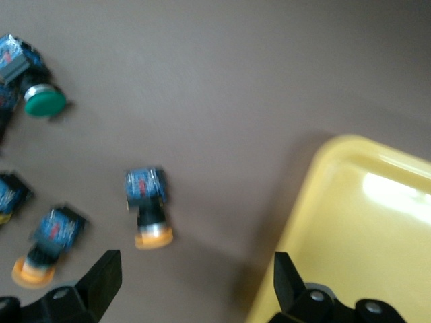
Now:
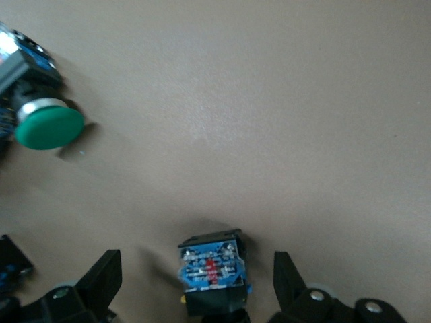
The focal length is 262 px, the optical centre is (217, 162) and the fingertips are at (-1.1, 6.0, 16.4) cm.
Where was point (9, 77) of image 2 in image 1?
[18, 71]
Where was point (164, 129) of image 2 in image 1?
[118, 108]
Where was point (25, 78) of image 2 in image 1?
[28, 71]
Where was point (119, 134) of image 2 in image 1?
[89, 109]
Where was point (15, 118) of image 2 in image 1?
[21, 97]
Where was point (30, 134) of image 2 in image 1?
[34, 109]
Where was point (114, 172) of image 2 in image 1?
[86, 134]
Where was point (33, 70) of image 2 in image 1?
[32, 66]
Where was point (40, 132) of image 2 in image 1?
[39, 107]
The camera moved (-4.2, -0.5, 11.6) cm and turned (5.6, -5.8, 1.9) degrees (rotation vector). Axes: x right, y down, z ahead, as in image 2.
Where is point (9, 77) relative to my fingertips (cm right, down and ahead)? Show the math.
Same point in image 1: (18, 71)
Lens distortion: small
Without the rotation = (18, 71) rotated by (-5.6, 5.8, -1.9) degrees = (59, 109)
Shift in x = 59 - 9 = 50 px
Pixels from centre = 59 - 217 = -158 px
Depth = (focal length × move right - pixels from centre × move ahead) / shift = (262 × (-4.2) - (-158) × 11.6) / 50 = (-1100.4 - (-1832.8)) / 50 = 732.4 / 50 = 14.6 cm
Right of the camera = (x - centre x) × depth / focal length = (9 - 217) × 14.6 / 262 = -11.6 cm
Down from the camera = (y - centre y) × depth / focal length = (77 - 162) × 14.6 / 262 = -4.7 cm
Offset = (right, down, depth) - fingertips = (-11.6, -4.7, 14.6) - (-1.1, 6.0, 16.4) = (-10.5, -10.7, -1.8) cm
Between the fingers? no
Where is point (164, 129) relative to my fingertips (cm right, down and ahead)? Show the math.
Same point in image 1: (118, 108)
Lens distortion: small
Without the rotation = (118, 108) rotated by (-5.6, 5.8, -1.9) degrees = (147, 138)
Shift in x = 147 - 164 = -17 px
Pixels from centre = 147 - 217 = -70 px
Depth = (focal length × move right - pixels from centre × move ahead) / shift = (262 × (-4.2) - (-70) × 11.6) / (-17) = (-1100.4 - (-812)) / (-17) = -288.4 / (-17) = 17.0 cm
Right of the camera = (x - centre x) × depth / focal length = (164 - 217) × 17.0 / 262 = -3.4 cm
Down from the camera = (y - centre y) × depth / focal length = (129 - 162) × 17.0 / 262 = -2.1 cm
Offset = (right, down, depth) - fingertips = (-3.4, -2.1, 17.0) - (-1.1, 6.0, 16.4) = (-2.3, -8.1, 0.6) cm
Between the fingers? no
